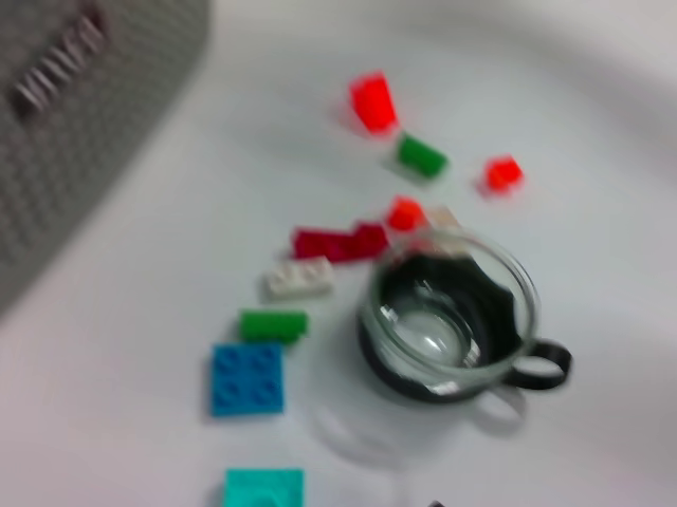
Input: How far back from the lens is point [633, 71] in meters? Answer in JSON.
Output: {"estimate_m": 0.467}
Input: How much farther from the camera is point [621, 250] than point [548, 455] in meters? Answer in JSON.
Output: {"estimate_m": 0.075}
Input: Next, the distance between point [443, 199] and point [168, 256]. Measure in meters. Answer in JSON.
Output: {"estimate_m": 0.159}
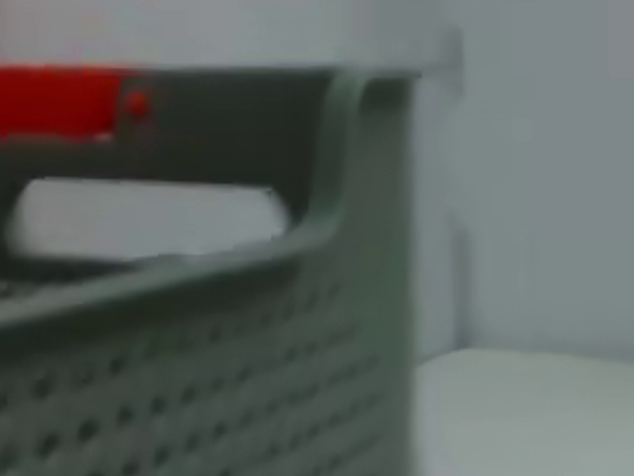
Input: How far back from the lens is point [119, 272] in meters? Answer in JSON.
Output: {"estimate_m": 0.475}
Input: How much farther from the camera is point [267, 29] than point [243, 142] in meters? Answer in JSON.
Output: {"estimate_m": 0.313}
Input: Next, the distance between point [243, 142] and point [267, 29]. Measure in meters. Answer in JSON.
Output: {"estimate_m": 0.322}
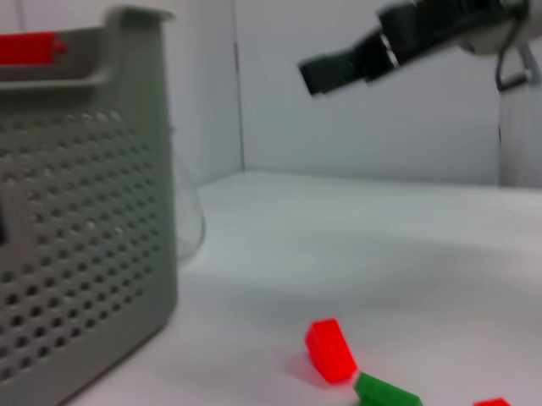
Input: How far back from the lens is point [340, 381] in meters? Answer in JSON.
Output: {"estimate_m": 0.282}
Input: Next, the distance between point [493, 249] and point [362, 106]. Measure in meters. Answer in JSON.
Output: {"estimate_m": 0.369}
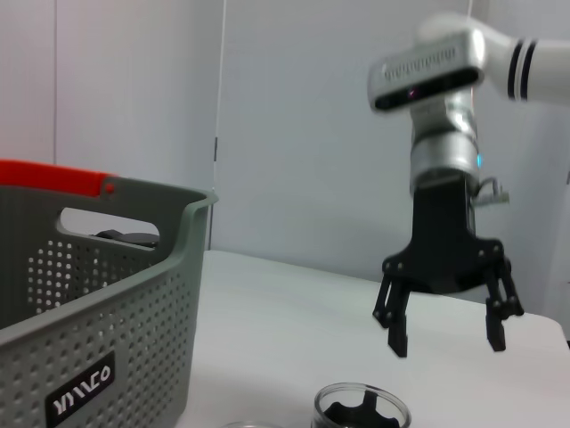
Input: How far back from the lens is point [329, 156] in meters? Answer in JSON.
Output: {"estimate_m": 0.930}
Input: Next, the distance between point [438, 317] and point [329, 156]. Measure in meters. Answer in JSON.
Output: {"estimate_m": 0.323}
